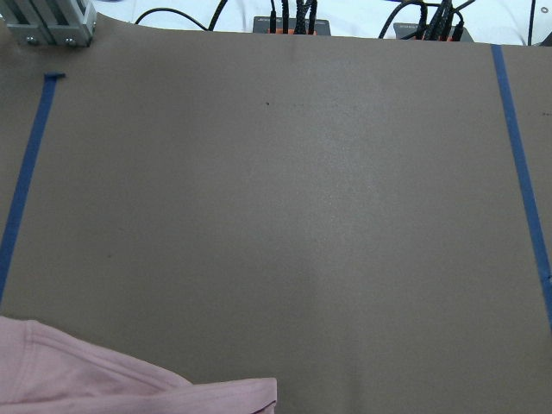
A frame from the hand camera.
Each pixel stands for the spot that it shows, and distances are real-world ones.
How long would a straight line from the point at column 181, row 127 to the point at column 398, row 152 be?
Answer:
The distance of the point at column 181, row 127 from the point at column 398, row 152 is about 183 millimeters.
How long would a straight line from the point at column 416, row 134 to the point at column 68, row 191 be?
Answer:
The distance of the point at column 416, row 134 from the point at column 68, row 191 is about 287 millimeters.
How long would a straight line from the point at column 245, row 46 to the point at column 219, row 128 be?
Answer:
The distance of the point at column 245, row 46 from the point at column 219, row 128 is about 92 millimeters.
